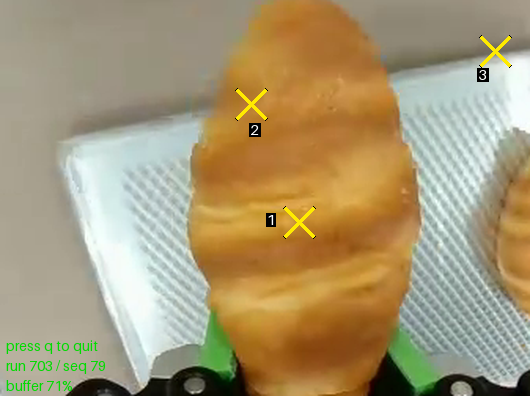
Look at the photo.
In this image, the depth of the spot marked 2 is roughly 11.0 cm.
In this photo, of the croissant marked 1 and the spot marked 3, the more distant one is the spot marked 3.
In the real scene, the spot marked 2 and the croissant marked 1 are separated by 2.5 cm, point to point.
